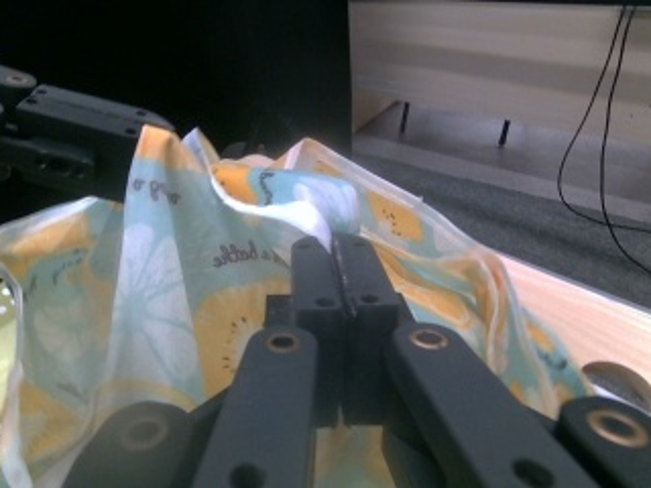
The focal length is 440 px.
1. Depth reading at the point at (x=523, y=35)?
1.25 m
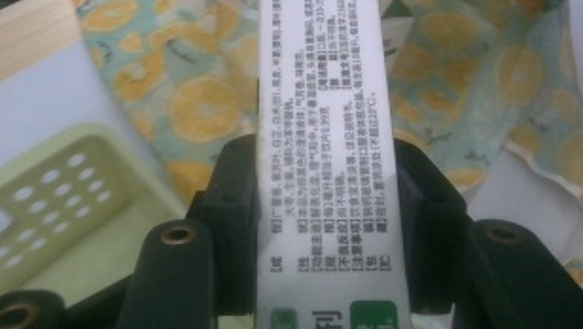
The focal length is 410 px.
2. Depth reading at the point at (x=36, y=53)?
0.35 m
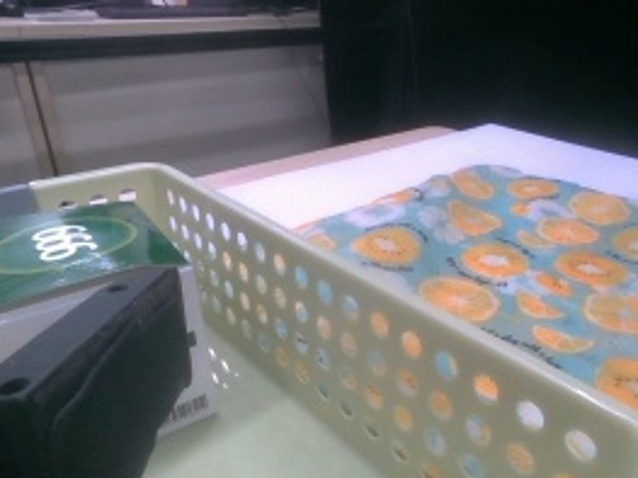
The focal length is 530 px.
3. Depth reading at the point at (x=486, y=6)?
1.22 m
